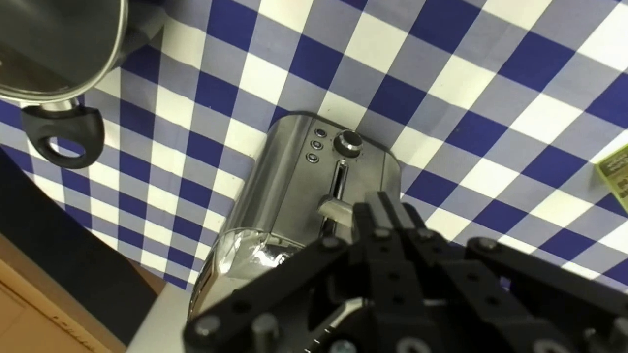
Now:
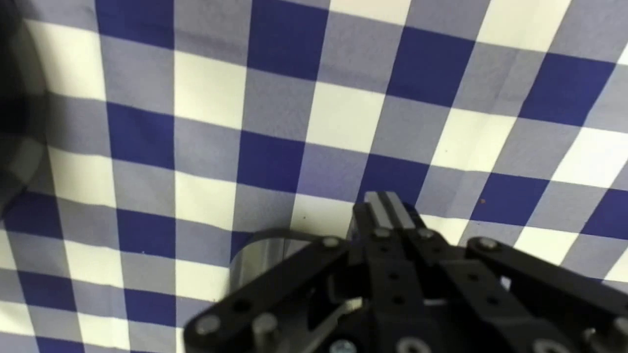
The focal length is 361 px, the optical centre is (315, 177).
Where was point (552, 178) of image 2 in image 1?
[511, 126]
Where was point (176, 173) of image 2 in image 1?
[248, 54]
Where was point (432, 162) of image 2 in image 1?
[429, 91]
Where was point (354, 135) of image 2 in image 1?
[378, 58]
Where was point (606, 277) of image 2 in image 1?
[531, 211]
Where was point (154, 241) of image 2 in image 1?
[220, 101]
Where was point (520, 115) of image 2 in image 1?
[499, 72]
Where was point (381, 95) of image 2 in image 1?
[405, 33]
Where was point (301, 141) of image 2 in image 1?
[341, 52]
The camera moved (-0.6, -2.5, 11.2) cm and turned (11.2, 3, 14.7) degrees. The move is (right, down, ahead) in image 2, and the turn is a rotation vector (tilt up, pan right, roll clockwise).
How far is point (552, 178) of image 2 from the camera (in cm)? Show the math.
Same point in image 1: (511, 126)
Lens distortion: small
With the camera's turn undone = (511, 126) rotated by (-11.2, -3, -14.7) degrees = (474, 153)
Disparity in x = 474 - 552 = -78 px
Pixels from centre = 474 - 315 = 159 px
Depth = (focal length × move right - pixels from centre × move ahead) / disparity = (361 × (-0.6) - 159 × 11.2) / (-78) = (-216.6 - 1780.8) / (-78) = -1997.4 / (-78) = 25.6 cm
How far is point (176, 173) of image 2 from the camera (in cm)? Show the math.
Same point in image 1: (248, 54)
Lens distortion: small
With the camera's turn undone = (248, 54) rotated by (-11.2, -3, -14.7) degrees = (212, 149)
Disparity in x = 212 - 176 = 36 px
Pixels from centre = 212 - 315 = -103 px
Depth = (focal length × move right - pixels from centre × move ahead) / disparity = (361 × (-0.6) - (-103) × 11.2) / 36 = (-216.6 - (-1153.6)) / 36 = 937 / 36 = 26.0 cm
